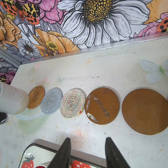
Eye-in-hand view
* **the white speckled cup at pixel (5, 98) lateral position vs fingertips (mm):** 243 to the left
* **fingertip-to-woven tan coaster at pixel (36, 96) lateral offset (mm):** 234 to the left
* **remaining end effector advance to the woven tan coaster at pixel (36, 96) (mm):** 315
* **gripper advance needed to reach the white speckled cup at pixel (5, 98) (mm):** 180
